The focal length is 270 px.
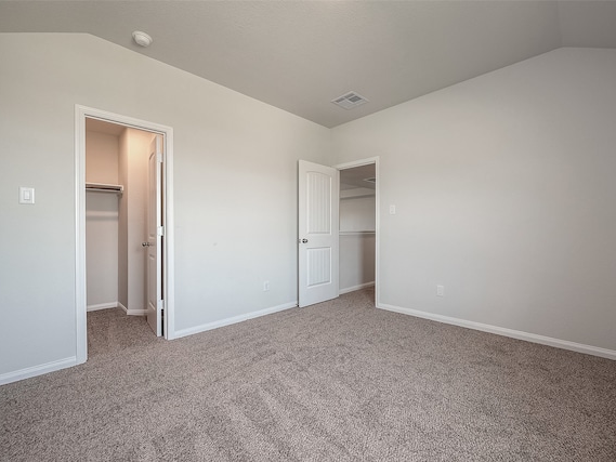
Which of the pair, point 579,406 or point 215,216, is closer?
point 579,406

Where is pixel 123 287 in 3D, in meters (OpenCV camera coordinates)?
(-2.49, 0.76, 3.81)

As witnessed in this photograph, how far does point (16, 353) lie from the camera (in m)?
2.03

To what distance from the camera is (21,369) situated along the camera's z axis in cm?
205

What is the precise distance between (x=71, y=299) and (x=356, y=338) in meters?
2.43

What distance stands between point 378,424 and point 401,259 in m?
2.23

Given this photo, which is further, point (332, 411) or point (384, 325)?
point (384, 325)

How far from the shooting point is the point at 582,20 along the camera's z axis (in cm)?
188

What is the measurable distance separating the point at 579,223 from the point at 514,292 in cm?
82

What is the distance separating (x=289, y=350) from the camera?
7.89ft

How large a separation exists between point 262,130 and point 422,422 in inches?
128

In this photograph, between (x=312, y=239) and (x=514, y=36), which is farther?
(x=312, y=239)

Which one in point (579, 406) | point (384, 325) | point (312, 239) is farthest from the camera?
point (312, 239)

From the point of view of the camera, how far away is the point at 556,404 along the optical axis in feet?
5.13

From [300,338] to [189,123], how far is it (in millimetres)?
2433

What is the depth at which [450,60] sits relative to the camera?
248cm

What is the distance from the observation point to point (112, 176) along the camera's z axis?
403 cm

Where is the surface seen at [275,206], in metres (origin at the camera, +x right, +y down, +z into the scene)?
(-0.41, -0.33, 3.58)

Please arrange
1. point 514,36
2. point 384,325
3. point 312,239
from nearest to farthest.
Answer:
point 514,36 → point 384,325 → point 312,239

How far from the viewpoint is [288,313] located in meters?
3.45

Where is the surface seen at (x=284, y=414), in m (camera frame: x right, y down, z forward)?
(-0.13, 1.06, 1.56)

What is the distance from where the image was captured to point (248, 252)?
3.30 meters

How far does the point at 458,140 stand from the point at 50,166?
3727 millimetres
